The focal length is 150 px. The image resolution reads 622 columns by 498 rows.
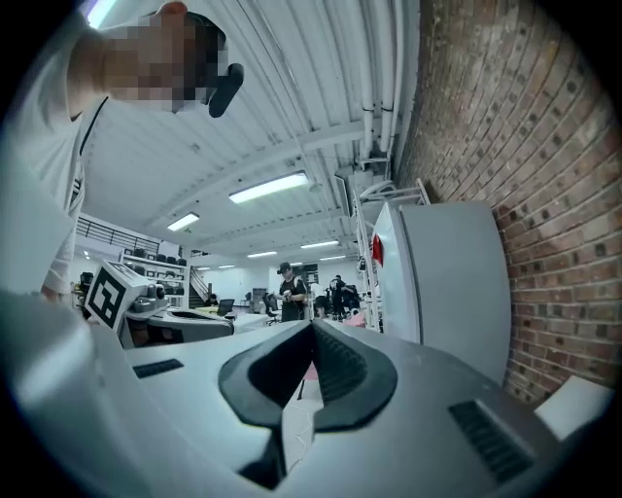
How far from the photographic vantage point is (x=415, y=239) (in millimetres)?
489

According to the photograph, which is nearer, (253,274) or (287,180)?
(287,180)

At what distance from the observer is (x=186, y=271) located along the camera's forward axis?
3.591 meters

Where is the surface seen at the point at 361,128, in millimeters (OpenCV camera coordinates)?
(517, -1277, 1283)

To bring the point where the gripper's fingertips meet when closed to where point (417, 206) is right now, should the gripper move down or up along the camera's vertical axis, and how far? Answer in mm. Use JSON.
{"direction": "up", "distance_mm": 221}

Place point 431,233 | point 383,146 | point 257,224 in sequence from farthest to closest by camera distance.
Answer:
point 257,224 → point 383,146 → point 431,233

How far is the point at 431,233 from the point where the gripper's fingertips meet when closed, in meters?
0.604

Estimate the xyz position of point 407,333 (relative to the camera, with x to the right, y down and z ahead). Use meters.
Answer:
(0.336, 0.303, 0.425)

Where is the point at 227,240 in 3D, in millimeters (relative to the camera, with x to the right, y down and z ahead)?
(-2567, -212, 4078)

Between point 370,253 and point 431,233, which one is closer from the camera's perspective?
point 431,233

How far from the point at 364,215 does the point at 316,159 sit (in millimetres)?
1179

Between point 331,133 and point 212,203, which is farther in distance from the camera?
point 212,203

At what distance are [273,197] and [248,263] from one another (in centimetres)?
311.8

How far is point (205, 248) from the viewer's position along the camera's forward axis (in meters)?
4.147

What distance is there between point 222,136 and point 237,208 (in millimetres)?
1749

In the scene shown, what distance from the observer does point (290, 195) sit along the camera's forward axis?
2.719m

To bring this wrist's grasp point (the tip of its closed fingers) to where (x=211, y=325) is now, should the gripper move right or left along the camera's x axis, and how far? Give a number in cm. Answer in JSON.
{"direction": "left", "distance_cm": 11.4}

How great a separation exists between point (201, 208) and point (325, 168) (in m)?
2.706

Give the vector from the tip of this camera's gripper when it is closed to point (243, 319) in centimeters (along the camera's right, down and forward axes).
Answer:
(-100.5, 99.5, 179.7)

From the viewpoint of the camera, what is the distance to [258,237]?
13.611 ft

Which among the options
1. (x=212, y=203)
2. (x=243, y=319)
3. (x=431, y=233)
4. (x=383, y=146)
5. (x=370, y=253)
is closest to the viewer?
(x=431, y=233)

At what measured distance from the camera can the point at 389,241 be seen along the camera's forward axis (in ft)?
1.906

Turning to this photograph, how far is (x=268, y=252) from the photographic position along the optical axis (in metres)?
4.498

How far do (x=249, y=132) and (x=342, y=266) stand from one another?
166.78 inches

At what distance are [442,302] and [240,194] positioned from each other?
232.1 cm

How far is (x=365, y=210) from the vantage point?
127.2 centimetres

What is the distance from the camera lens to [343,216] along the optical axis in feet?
10.803
